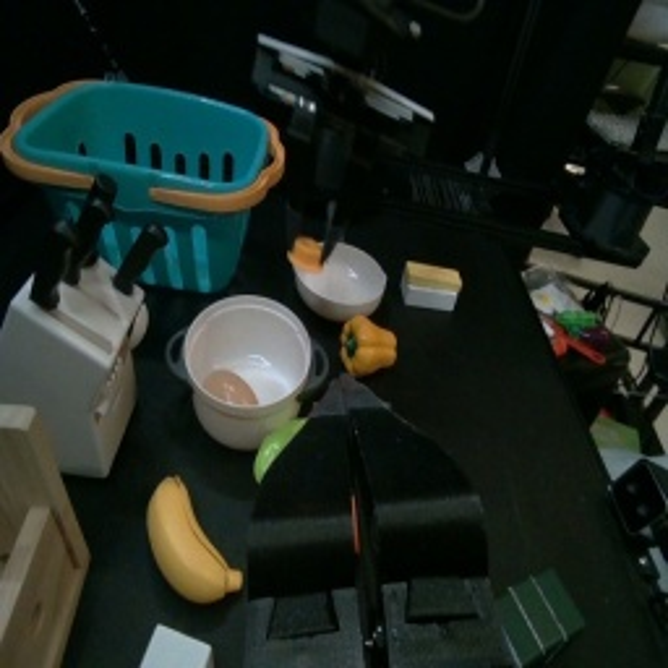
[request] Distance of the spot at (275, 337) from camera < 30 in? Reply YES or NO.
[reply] YES
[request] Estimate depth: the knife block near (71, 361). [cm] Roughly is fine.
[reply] 25 cm
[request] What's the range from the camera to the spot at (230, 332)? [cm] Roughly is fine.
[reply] 39 cm
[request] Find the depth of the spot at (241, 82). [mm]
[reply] 710 mm
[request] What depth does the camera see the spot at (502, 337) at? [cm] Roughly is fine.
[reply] 51 cm
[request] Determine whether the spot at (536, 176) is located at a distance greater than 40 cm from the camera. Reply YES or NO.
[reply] YES
